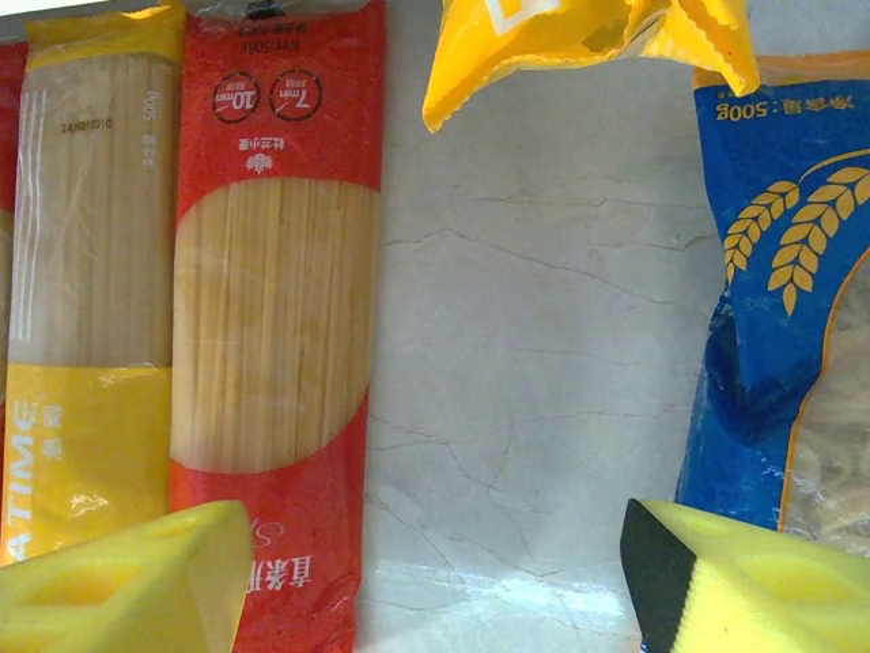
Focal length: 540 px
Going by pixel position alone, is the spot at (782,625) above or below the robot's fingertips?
In the photo, the spot at (782,625) is below the robot's fingertips.
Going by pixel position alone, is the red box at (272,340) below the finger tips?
No.
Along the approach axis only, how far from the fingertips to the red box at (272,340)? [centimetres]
Roughly 11.0 centimetres.
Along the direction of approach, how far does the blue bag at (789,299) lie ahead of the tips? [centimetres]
Approx. 7.3 centimetres.
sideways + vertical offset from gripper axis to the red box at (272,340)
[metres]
Shift 0.061 metres left and 0.021 metres down.
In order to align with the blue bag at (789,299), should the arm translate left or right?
From what I can see, right.
